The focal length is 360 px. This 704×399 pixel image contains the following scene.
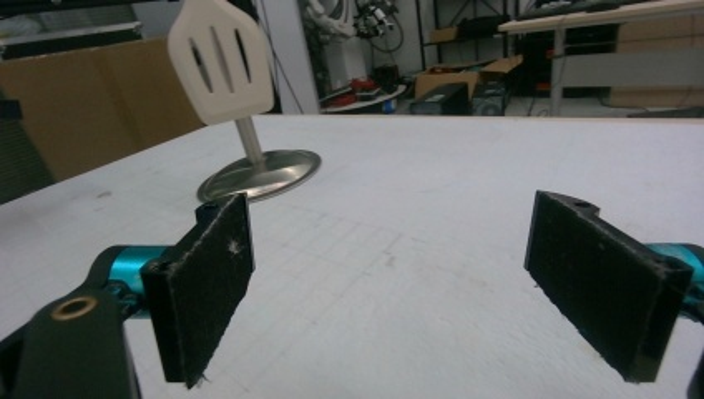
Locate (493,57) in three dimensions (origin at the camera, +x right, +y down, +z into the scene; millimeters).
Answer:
(1254, -1248, 3173)

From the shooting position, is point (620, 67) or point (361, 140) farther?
point (620, 67)

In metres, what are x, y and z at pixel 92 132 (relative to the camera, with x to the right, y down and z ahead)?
(-1.259, -0.323, 1.737)

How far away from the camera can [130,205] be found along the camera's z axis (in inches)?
16.83

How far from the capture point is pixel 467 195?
0.298 metres

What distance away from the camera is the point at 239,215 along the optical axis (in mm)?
95

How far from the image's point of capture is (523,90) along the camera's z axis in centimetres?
268.4

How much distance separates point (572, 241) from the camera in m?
0.082

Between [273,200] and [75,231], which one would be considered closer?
[273,200]

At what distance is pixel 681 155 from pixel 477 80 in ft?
7.900

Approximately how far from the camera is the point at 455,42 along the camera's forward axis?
10.240ft

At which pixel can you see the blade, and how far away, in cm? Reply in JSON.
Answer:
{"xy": [221, 62], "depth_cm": 31.6}

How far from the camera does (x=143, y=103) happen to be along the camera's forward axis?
6.071 ft

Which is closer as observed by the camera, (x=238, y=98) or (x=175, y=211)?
(x=238, y=98)

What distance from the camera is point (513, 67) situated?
2518mm

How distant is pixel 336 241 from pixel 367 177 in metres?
0.114

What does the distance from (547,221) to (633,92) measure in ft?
8.437

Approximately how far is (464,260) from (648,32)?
2091 mm
